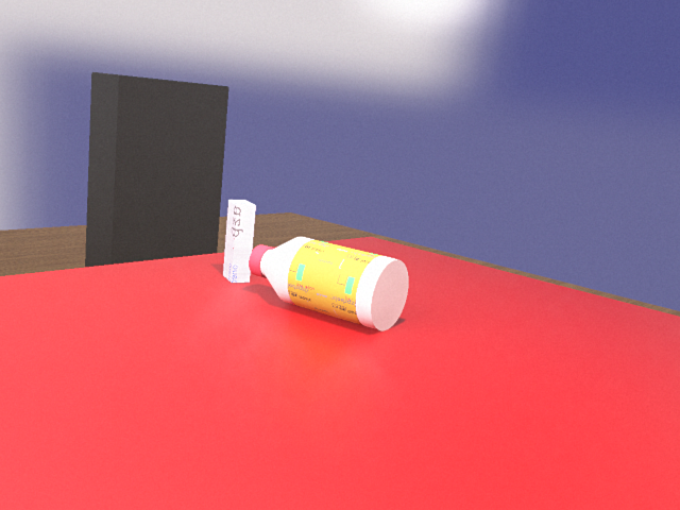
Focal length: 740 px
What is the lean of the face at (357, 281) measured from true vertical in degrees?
25 degrees
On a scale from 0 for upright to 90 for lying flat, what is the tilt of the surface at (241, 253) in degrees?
0 degrees
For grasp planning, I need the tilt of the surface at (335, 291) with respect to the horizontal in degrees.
89 degrees
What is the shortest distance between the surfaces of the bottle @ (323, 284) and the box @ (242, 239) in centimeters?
2.5 cm
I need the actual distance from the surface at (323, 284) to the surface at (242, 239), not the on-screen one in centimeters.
13.5 cm
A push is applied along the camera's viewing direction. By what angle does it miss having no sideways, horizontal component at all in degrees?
78 degrees
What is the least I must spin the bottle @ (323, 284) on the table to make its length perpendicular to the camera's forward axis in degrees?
34 degrees
